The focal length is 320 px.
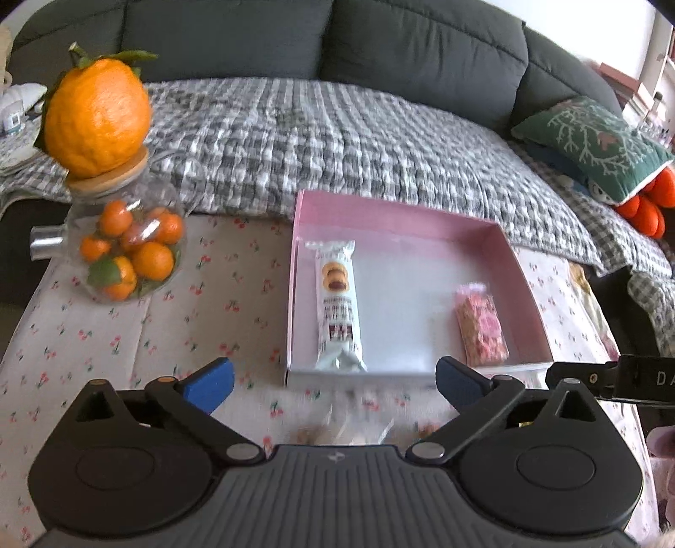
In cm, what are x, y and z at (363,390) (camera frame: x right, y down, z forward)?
(2.3, 8.2, 23.9)

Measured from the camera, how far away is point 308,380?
0.710 feet

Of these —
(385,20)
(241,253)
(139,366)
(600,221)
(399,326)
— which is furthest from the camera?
(385,20)

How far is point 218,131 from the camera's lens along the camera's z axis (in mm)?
346

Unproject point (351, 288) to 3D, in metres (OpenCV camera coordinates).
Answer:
(0.015, 0.002, 0.273)

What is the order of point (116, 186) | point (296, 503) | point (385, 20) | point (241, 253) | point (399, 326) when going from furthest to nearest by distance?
point (385, 20)
point (241, 253)
point (399, 326)
point (116, 186)
point (296, 503)

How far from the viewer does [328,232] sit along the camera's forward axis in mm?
342

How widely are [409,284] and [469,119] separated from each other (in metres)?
0.663

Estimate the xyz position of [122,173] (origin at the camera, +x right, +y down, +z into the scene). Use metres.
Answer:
(-0.167, -0.088, 0.195)

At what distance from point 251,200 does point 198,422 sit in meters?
0.297

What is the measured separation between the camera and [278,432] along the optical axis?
0.701 ft

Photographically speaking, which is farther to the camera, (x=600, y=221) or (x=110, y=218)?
(x=600, y=221)

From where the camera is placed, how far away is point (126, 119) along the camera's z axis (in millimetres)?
167

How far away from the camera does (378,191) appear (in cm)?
36.0

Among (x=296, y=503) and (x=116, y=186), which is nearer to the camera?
(x=296, y=503)

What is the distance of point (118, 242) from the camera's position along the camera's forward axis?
0.775 feet

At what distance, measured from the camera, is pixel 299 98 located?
0.528 meters

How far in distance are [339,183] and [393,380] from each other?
0.231m

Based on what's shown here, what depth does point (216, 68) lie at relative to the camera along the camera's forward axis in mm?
590

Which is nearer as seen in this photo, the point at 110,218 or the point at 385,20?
the point at 110,218

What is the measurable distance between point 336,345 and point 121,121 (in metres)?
0.235

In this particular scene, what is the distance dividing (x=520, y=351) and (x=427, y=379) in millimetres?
143

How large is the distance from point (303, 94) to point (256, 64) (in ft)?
0.653
